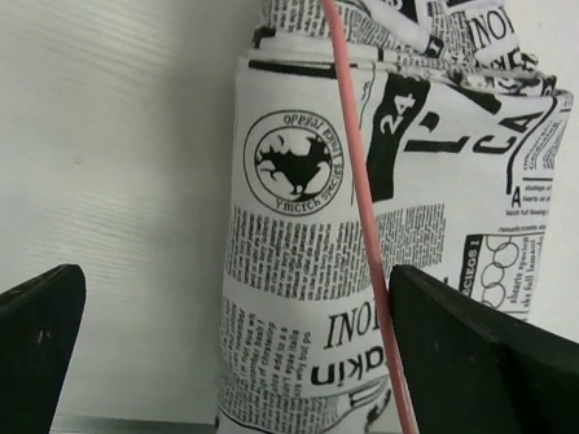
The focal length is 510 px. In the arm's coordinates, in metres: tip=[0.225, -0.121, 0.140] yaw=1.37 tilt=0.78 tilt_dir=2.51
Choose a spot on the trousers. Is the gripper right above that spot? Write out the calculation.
Trousers: pixel (307, 266)
Where the gripper would land: (142, 203)
Gap right in the picture ≈ 0.057 m
Gap up in the picture ≈ -0.020 m
Picture right, in the arm's axes = (cos(yaw), sin(yaw)) = (cos(1.37), sin(1.37)) = (0.199, 0.980)
Picture up, in the arm's axes = (-sin(yaw), cos(yaw)) = (-0.980, 0.199)
Move = gap right × picture right + gap up × picture up = 0.057 × (0.199, 0.980) + (-0.020) × (-0.980, 0.199) = (0.031, 0.052) m
Goal = tip + move = (0.225, -0.121) + (0.031, 0.052) = (0.256, -0.069) m
Length of the move = √(0.031² + 0.052²) = 0.061 m
Lined up (within 0.02 m)? 0.061 ≥ 0.02, so no
